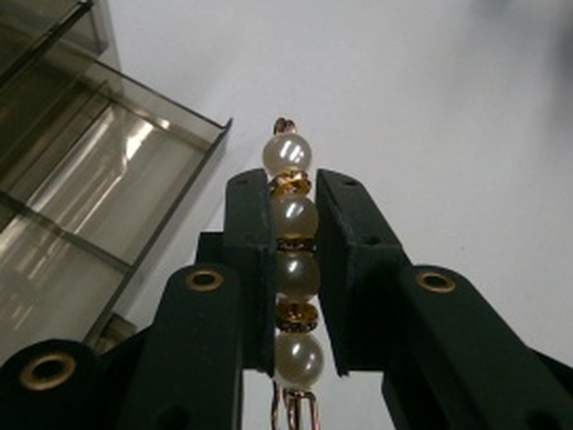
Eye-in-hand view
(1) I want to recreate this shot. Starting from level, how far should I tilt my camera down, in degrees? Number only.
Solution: 64
